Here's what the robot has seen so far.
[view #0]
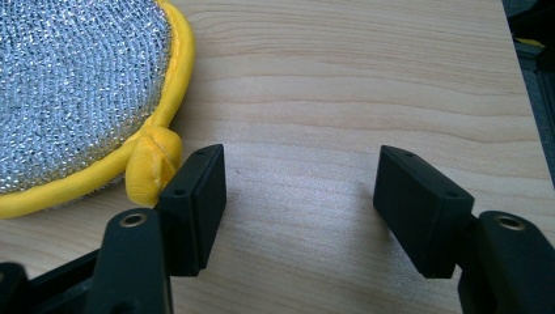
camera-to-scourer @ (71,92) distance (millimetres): 99
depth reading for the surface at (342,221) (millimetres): 107
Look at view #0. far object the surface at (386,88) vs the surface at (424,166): surface at (386,88)
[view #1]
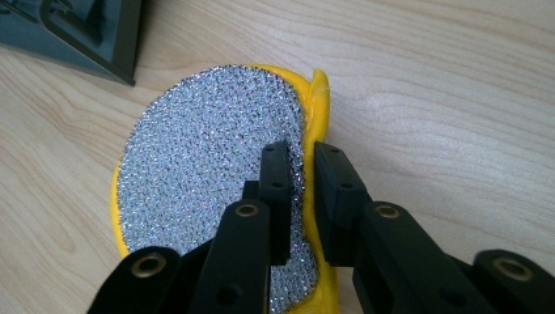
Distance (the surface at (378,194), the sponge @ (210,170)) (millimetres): 79
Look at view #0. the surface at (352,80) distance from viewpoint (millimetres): 140
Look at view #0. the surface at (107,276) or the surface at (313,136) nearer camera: surface at (107,276)
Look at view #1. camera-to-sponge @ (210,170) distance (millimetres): 101
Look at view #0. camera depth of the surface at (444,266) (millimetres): 70
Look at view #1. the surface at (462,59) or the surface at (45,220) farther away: surface at (45,220)
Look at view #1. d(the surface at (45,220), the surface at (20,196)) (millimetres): 28
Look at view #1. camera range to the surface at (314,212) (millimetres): 93
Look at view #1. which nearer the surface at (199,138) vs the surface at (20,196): surface at (199,138)
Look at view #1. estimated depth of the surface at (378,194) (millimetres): 133
